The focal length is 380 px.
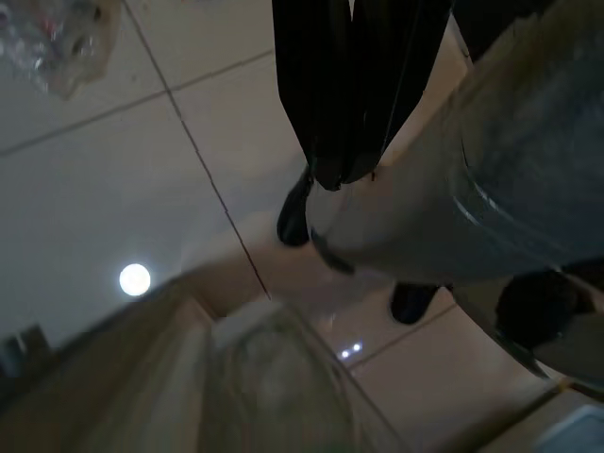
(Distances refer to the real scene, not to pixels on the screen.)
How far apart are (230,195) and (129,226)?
0.165 m

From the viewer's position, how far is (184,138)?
60.2cm

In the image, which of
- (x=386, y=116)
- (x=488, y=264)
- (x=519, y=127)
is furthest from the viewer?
(x=488, y=264)

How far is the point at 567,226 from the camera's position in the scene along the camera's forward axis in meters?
0.133

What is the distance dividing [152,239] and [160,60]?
11.22 inches

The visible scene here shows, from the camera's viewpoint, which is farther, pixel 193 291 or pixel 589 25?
pixel 193 291

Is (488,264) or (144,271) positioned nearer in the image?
(488,264)

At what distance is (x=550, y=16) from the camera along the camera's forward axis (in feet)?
0.347

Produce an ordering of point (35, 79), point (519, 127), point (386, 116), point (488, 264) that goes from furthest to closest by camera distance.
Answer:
point (35, 79) > point (488, 264) > point (519, 127) > point (386, 116)

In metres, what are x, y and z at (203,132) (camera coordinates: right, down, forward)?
(-0.161, -0.165, 0.609)

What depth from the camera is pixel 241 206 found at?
2.052 feet

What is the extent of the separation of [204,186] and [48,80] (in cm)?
26.6

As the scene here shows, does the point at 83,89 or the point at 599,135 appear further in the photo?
the point at 83,89

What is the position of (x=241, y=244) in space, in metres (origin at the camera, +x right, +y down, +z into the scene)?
(-0.102, 0.019, 0.625)

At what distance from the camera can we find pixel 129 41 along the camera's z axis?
22.66 inches

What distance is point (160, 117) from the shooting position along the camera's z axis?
592 mm

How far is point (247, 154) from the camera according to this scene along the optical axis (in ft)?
2.059

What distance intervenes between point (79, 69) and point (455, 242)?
60.5 centimetres

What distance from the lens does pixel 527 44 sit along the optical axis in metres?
0.115

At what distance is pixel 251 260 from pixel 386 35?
1.901 feet

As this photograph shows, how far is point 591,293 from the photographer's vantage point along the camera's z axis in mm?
330

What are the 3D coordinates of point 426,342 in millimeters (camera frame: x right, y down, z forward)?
(234, 205, 701)

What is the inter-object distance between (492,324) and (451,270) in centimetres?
23.3
